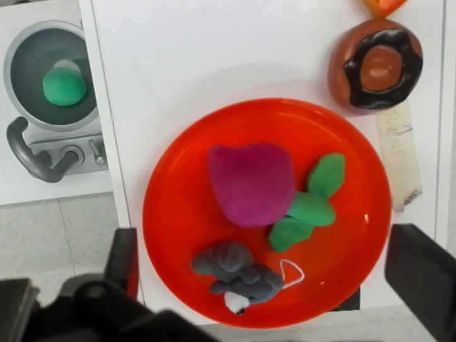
Prompt: Suppose I mirror this picture across its vertical axis. Would the brown donut then appear on the left or right?
Response: left

Prompt: In a left-to-right scan of the image, is the brown donut met after or before the midpoint?
Response: after

Prompt: Rotate this image 180 degrees: would the brown donut then appear higher than the purple plush toy?
Response: no

Prompt: If held right in front of the wrist camera, which would block more of the view, the red plate at x=185, y=224 or the purple plush toy?
Response: the red plate

Prompt: Measuring distance in pixels from the image's bottom edge, which of the purple plush toy or the brown donut is farther?
Response: the brown donut

